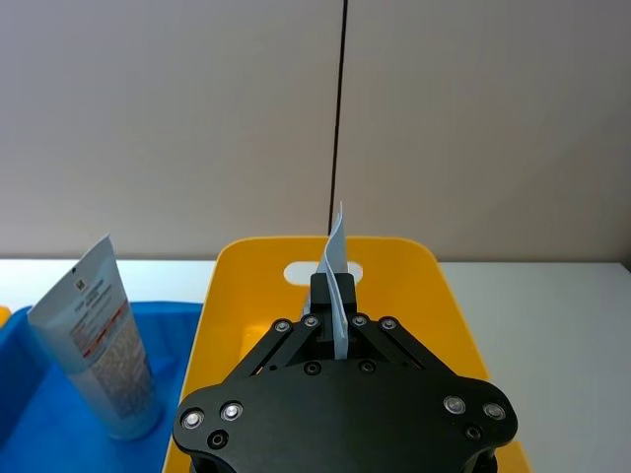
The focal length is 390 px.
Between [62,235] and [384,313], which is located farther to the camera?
[62,235]

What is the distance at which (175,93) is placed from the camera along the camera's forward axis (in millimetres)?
402

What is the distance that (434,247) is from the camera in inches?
21.89

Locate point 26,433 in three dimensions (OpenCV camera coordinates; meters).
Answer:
(-0.245, 0.167, 0.324)

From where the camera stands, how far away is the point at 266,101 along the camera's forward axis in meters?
0.416

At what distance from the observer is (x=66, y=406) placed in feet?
1.116

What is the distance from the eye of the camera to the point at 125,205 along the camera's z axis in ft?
1.567

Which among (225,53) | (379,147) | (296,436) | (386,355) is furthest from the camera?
(379,147)

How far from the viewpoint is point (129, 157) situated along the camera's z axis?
0.440 m

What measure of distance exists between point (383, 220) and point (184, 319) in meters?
0.284

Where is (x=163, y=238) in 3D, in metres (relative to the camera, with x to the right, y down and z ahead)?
(-0.205, 0.005, 0.514)

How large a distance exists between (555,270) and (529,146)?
19.8 cm

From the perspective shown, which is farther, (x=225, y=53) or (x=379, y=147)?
(x=379, y=147)

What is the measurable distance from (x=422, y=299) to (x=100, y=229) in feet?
1.336

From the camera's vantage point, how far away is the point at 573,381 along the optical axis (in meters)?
0.398

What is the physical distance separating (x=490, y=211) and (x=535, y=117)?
0.431 feet

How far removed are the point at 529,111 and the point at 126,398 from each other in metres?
0.494

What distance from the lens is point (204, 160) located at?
45.0 cm

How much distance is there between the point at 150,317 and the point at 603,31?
0.529 m

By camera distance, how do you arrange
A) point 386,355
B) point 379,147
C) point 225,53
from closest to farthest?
point 386,355
point 225,53
point 379,147

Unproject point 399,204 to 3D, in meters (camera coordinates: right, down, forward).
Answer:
(0.108, -0.040, 0.508)

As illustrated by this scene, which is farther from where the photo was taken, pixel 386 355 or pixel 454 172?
pixel 454 172

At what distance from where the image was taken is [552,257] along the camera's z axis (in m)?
0.577
